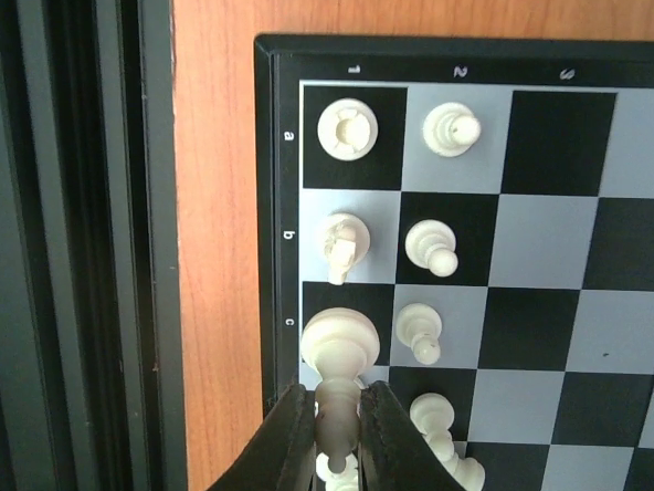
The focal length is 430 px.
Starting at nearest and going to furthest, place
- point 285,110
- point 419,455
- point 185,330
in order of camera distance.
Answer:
point 419,455 → point 285,110 → point 185,330

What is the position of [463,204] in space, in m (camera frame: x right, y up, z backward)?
(0.044, 0.013, -0.139)

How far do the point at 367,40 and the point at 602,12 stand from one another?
77mm

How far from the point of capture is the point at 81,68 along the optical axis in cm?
15.9

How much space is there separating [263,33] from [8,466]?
0.221m

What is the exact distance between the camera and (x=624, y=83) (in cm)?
12.7

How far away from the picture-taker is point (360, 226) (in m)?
0.138

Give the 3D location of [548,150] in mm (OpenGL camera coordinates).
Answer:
(69, 29, -133)

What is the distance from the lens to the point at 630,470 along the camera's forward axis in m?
0.163

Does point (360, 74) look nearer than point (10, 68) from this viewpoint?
Yes

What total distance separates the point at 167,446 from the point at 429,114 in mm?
200

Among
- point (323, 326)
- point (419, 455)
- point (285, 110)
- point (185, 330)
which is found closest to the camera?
point (419, 455)

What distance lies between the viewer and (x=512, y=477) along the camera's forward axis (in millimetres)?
167

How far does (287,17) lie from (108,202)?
0.340 ft

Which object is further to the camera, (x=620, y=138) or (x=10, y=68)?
(x=10, y=68)

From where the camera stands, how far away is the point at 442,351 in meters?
0.153

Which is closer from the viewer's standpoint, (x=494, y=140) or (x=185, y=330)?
(x=494, y=140)

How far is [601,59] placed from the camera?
0.126 metres

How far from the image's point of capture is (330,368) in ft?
0.331

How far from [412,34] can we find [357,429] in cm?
12.0

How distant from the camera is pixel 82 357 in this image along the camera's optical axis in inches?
7.18

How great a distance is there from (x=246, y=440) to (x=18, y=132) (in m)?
0.151

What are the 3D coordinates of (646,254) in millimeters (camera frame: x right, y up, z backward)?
(106, -3, -140)
